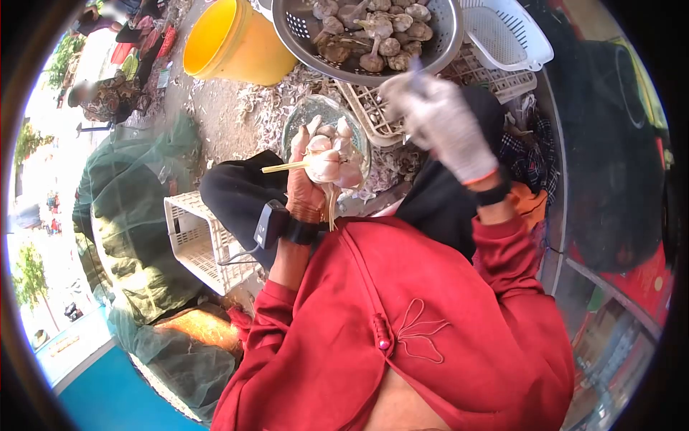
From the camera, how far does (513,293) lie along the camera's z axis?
0.212m

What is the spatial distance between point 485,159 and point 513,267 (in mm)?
161

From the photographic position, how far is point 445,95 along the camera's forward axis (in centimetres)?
18.6

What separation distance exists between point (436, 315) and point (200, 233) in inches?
56.37

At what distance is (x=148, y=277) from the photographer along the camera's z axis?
90.5 centimetres

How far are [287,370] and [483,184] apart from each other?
290 mm

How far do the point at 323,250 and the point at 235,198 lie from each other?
220 mm

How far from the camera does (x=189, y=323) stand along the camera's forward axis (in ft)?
3.531

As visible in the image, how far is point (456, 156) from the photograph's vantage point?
200mm

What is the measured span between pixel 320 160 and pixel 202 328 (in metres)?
1.491

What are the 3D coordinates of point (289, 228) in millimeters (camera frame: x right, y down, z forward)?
(-81, 12, 319)

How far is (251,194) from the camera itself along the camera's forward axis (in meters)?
0.419

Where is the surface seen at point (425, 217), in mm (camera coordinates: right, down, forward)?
(139, -4, 361)

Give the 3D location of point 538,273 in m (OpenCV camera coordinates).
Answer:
(0.807, 0.223, 0.631)

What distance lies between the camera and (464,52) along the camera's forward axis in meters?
0.374

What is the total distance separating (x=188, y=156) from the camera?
114.7cm

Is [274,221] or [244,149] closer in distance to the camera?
[274,221]

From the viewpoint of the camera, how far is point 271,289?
32.6 cm

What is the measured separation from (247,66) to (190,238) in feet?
3.349

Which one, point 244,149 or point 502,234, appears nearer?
point 502,234
